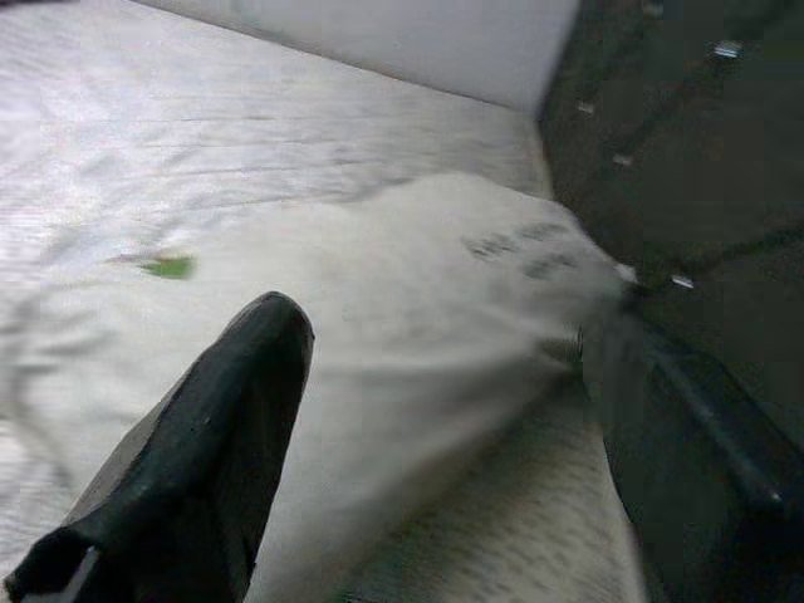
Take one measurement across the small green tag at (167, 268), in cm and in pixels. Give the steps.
True span ≈ 4.0 cm
Opposite edges: (143, 268), (191, 268)
Apparent span = 191 − 143 = 48 px
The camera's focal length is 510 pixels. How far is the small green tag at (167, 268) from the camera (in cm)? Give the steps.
Distance from the camera = focal length × true span / apparent span = 510 × 4.0 / 48 = 42.5 cm
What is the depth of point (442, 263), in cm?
44.5
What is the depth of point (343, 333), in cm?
36.7
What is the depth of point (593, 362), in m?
0.10
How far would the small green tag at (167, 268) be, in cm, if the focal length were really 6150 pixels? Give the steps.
Distance from the camera = focal length × true span / apparent span = 6150 × 4.0 / 48 = 512.5 cm
